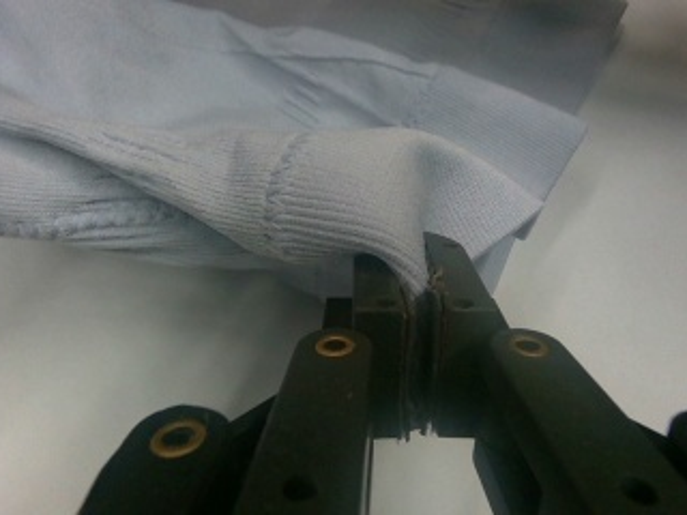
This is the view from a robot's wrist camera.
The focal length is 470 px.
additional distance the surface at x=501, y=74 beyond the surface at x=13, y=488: 0.070 m
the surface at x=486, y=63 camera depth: 0.227 m
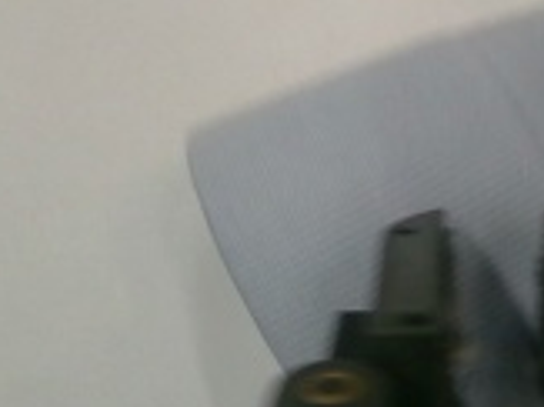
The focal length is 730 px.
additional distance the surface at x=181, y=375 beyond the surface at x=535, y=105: 0.031 m
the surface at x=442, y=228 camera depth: 0.097 m
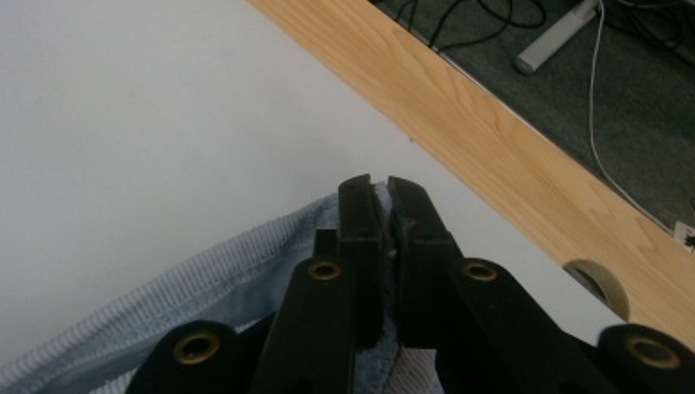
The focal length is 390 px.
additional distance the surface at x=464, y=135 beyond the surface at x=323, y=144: 0.048 m
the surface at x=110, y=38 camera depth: 0.248 m
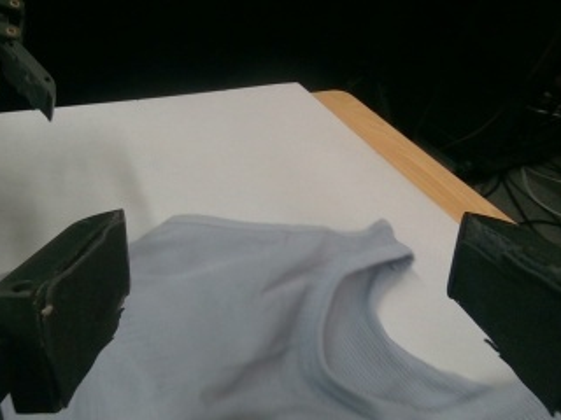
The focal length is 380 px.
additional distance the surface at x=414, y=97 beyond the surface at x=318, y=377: 1.362 m
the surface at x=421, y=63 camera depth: 1.514 m
